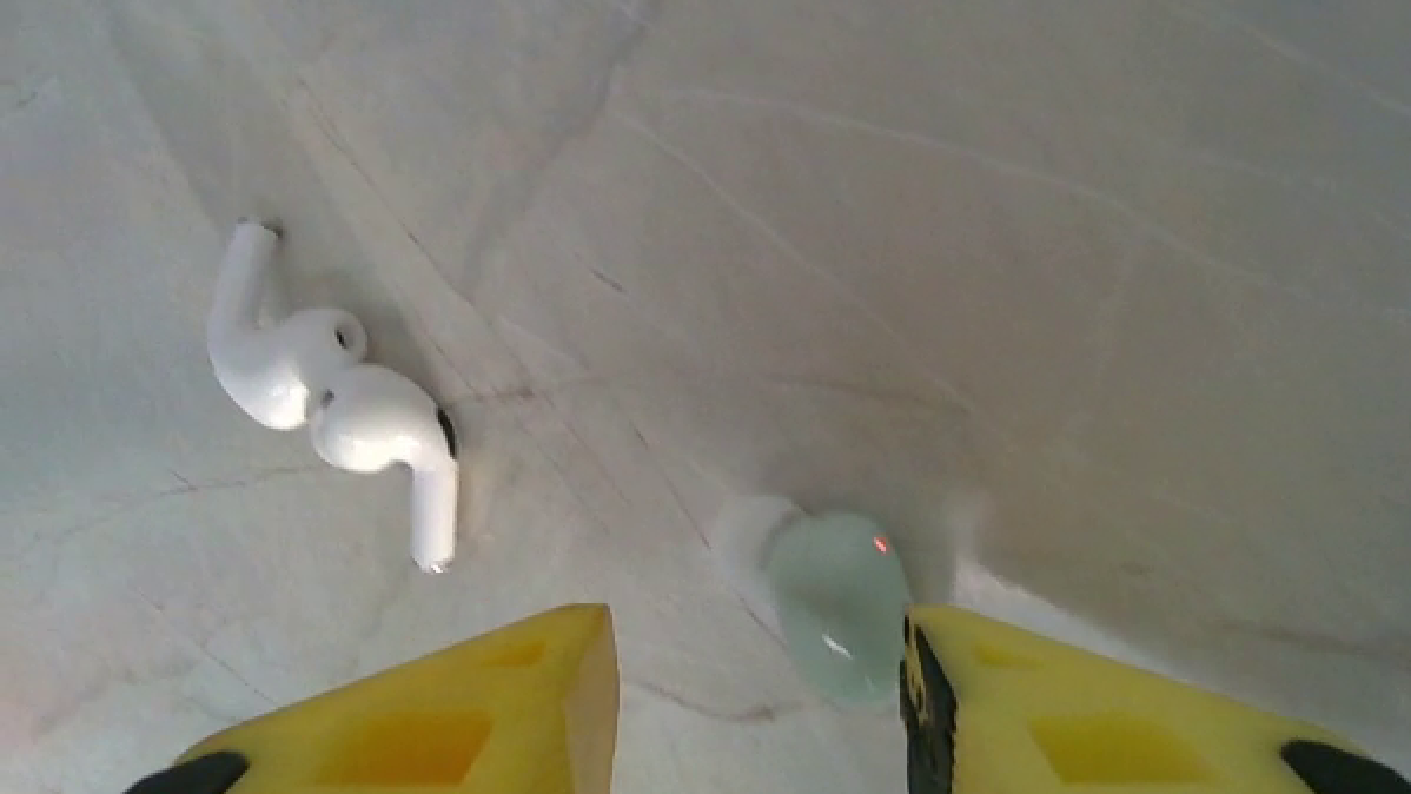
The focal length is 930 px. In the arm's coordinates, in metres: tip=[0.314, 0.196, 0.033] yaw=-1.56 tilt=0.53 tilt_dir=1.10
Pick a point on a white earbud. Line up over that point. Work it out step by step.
White earbud: at (269, 366)
Spot straight below the gripper: (819, 583)
Gap right in the image ≈ -0.086 m
Gap up in the image ≈ 0.017 m
Image right, in the arm's axes = (cos(yaw), sin(yaw)) = (cos(-1.56), sin(-1.56)) = (0.011, -1.000)
Image up, in the arm's axes = (-sin(yaw), cos(yaw)) = (1.000, 0.011)
Move = gap right × image right + gap up × image up = -0.086 × (0.011, -1.000) + 0.017 × (1.000, 0.011) = (0.016, 0.086) m
Target = tip + move = (0.314, 0.196) + (0.016, 0.086) = (0.330, 0.282) m
Distance to move = √(0.016² + 0.086²) = 0.087 m
Lined up already (within 0.02 m)? 0.087 ≥ 0.02, so no
